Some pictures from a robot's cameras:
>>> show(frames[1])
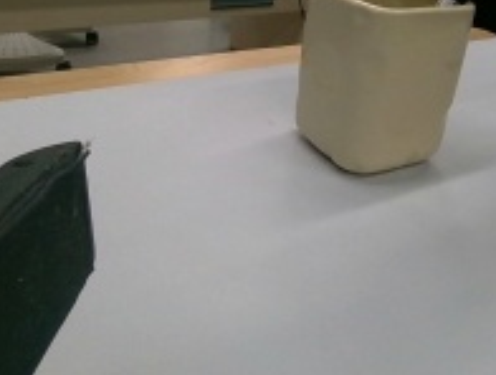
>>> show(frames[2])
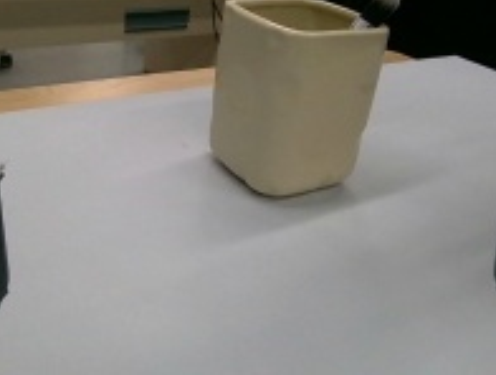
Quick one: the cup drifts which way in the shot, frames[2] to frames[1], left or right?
Right
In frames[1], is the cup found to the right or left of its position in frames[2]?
Right
